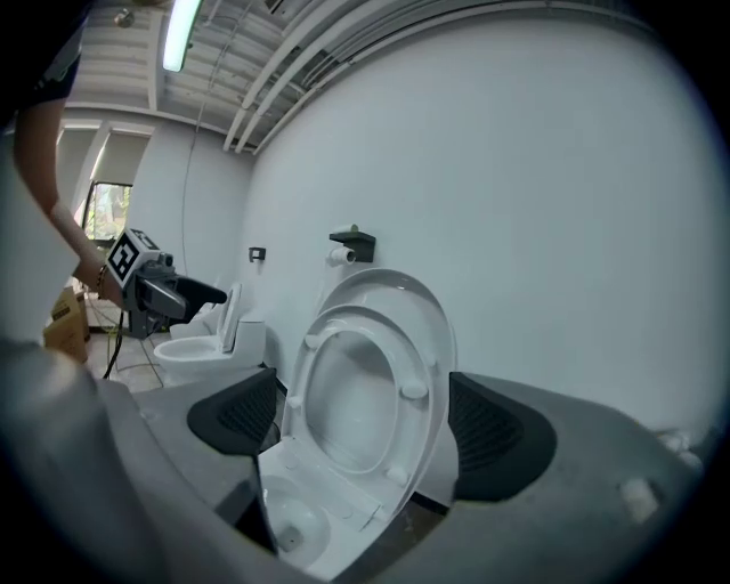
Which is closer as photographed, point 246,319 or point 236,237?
point 246,319

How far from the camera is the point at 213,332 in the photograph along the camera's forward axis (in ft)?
4.25

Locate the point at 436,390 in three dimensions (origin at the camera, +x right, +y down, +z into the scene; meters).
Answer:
(0.141, 0.192, 0.285)

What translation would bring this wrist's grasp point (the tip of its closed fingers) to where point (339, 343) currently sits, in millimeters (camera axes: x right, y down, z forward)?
(-52, 89, 328)

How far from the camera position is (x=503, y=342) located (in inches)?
14.60

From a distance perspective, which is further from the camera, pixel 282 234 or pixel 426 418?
pixel 282 234

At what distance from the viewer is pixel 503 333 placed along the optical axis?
373 millimetres

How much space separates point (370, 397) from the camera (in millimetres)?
360

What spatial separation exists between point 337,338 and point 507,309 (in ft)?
1.49

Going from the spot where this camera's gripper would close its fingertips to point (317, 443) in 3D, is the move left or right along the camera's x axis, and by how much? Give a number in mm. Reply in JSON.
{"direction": "left", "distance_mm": 109}

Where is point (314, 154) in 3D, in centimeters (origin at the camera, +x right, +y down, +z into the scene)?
(-30.9, -87.5, 93.3)

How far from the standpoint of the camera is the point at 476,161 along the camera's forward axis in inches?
15.82

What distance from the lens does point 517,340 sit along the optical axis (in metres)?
0.35

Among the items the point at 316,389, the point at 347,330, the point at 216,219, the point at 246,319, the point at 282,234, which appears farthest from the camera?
the point at 216,219

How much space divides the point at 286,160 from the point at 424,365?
5.593ft

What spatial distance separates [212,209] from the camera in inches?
67.20

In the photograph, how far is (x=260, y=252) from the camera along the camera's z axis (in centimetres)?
132.4

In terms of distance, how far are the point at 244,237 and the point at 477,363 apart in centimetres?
238.1

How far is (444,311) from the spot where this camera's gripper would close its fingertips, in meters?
0.24

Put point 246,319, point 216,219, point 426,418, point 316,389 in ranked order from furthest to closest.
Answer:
point 216,219
point 246,319
point 316,389
point 426,418

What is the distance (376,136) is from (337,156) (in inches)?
10.20

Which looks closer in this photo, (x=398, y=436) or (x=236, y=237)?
(x=398, y=436)

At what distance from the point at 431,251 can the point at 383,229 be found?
203mm

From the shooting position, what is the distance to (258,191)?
5.292ft

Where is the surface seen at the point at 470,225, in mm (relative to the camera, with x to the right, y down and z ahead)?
(310, -183, 431)

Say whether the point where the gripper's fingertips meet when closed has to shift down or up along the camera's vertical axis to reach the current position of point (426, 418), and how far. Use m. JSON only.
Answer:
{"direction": "down", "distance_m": 0.156}

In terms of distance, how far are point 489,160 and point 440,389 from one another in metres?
0.63
